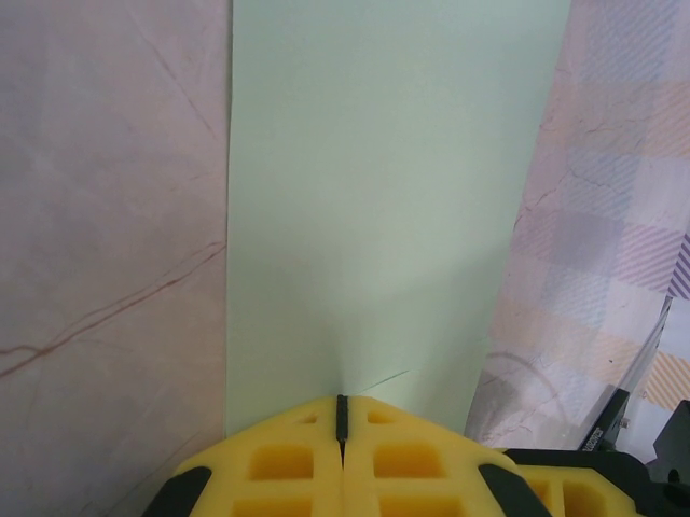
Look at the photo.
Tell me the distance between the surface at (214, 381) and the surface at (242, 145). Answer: Estimated: 0.038 m.
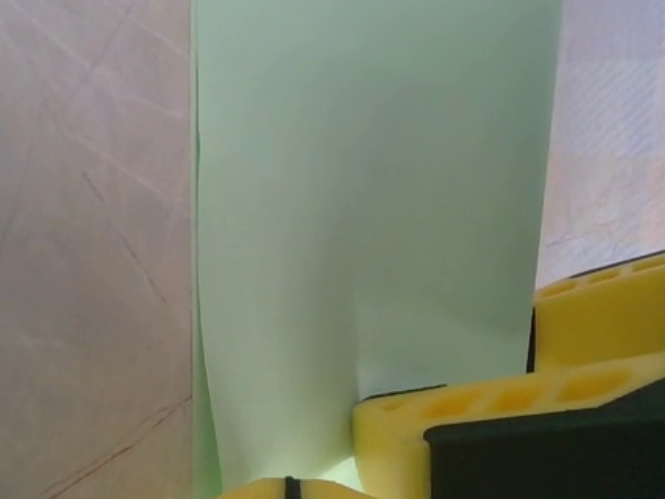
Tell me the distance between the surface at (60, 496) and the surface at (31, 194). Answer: Estimated: 0.039 m.
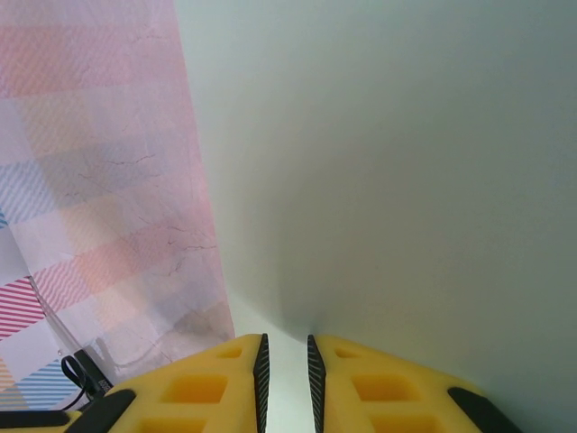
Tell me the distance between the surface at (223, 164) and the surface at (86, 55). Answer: Estimated: 0.076 m.
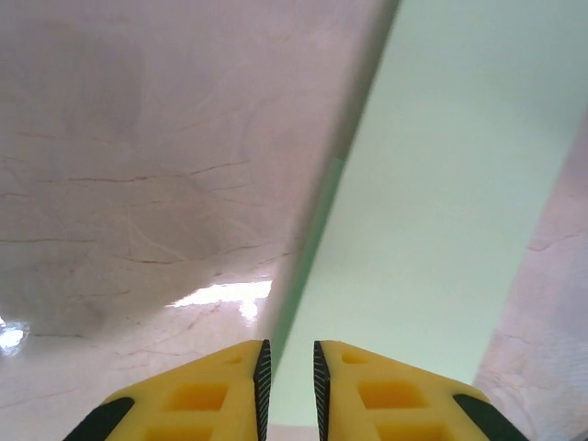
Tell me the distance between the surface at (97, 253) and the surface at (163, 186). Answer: Estimated: 0.023 m.
